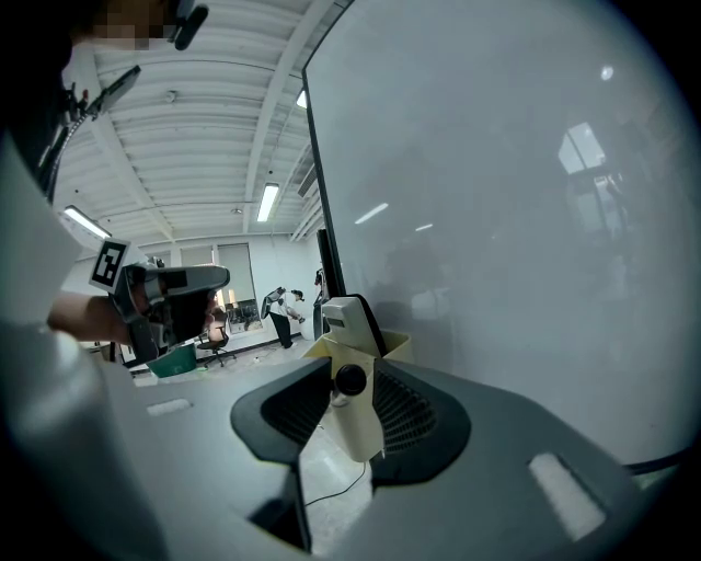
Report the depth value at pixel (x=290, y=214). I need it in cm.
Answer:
348.4 cm.
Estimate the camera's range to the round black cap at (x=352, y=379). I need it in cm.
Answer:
9.1 cm.
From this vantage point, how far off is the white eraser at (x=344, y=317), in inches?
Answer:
6.7 in.
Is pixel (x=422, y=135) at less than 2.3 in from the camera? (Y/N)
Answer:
N.
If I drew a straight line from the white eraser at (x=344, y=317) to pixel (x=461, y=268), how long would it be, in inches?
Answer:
4.8 in.
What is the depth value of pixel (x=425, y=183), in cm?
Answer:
13.9 cm.
